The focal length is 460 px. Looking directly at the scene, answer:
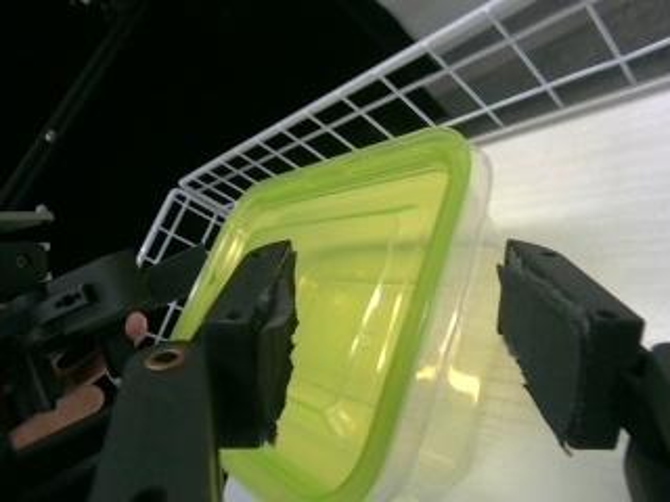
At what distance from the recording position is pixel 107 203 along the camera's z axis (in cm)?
111.6

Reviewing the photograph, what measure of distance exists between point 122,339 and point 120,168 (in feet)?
3.364

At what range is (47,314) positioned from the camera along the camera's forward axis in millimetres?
200

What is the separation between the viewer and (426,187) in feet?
0.457

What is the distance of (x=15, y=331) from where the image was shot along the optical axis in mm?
202

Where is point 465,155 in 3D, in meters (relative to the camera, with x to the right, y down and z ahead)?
(0.031, -0.023, 0.107)

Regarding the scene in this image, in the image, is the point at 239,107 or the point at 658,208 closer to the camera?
the point at 658,208

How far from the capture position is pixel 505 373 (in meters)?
0.138

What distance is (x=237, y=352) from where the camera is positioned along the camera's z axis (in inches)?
2.89

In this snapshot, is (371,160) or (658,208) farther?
(371,160)

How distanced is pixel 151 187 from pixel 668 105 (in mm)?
1199

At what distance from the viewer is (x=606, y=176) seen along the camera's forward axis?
0.456 feet

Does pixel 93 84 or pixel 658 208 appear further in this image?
pixel 93 84

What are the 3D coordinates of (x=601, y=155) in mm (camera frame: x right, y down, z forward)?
(87, -31, 143)

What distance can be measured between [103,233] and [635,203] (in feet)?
3.836

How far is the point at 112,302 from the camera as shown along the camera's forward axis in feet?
0.659

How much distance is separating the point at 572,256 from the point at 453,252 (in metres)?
0.060
